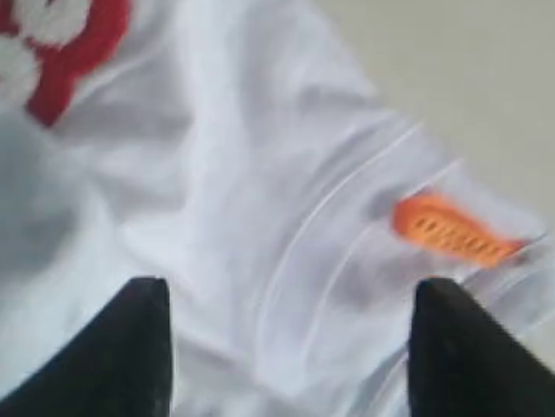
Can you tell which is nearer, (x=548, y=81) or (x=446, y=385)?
(x=446, y=385)

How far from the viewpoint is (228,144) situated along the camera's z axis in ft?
0.869

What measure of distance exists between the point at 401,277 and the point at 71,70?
5.53 inches

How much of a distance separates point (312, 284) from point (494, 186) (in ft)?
0.268

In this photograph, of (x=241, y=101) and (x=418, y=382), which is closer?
(x=418, y=382)

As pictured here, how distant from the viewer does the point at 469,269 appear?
0.963ft

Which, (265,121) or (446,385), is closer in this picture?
(446,385)

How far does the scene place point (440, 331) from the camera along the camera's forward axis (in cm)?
10.3

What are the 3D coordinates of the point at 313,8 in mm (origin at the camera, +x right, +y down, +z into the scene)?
(14, -75, 281)

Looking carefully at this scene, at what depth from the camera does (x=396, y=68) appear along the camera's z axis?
290 millimetres

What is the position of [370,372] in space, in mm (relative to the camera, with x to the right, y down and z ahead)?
(34, 60, 289)

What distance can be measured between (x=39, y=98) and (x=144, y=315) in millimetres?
164

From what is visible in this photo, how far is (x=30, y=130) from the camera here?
251 millimetres

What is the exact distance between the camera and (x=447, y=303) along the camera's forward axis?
108mm

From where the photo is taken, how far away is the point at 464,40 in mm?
295

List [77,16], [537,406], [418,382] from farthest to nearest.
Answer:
[77,16] > [418,382] > [537,406]

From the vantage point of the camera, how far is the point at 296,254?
281 millimetres

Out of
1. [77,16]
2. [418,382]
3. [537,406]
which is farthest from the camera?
[77,16]

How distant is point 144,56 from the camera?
0.244 meters

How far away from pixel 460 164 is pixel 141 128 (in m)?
0.124

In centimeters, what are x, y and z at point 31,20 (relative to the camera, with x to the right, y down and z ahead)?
(-7.9, -6.0, 24.1)

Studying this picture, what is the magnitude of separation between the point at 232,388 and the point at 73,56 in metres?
0.128
